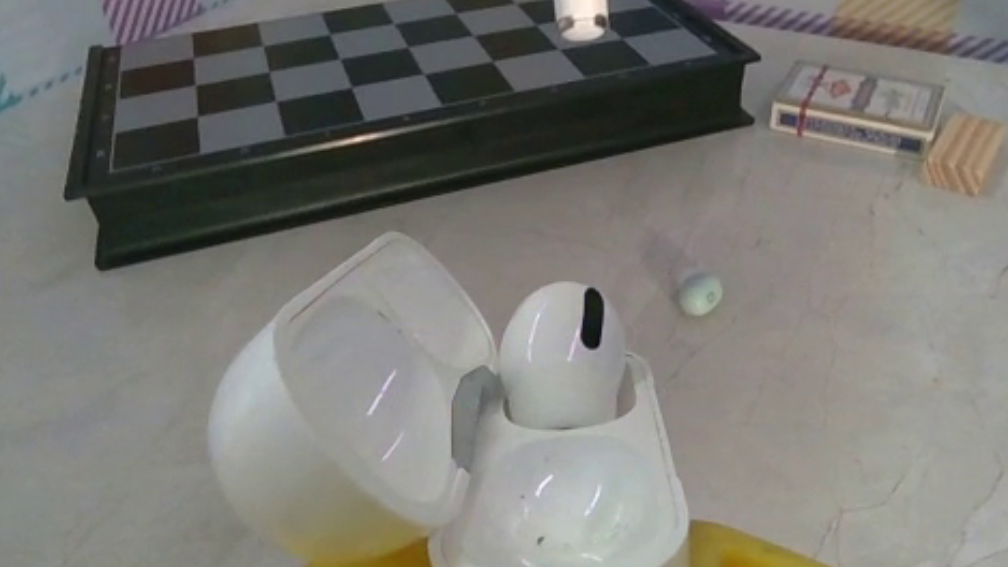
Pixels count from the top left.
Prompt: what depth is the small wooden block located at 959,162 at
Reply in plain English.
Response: Seen from the camera, the small wooden block located at 959,162 lies at a depth of 43.3 cm.

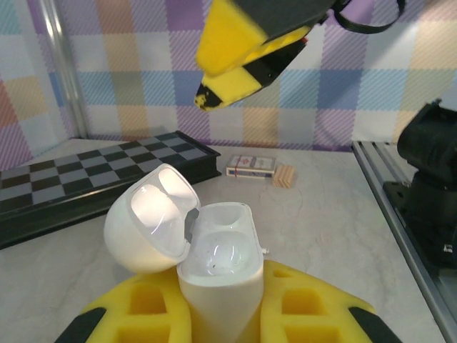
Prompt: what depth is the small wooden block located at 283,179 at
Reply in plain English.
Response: Seen from the camera, the small wooden block located at 283,179 lies at a depth of 48.6 cm.

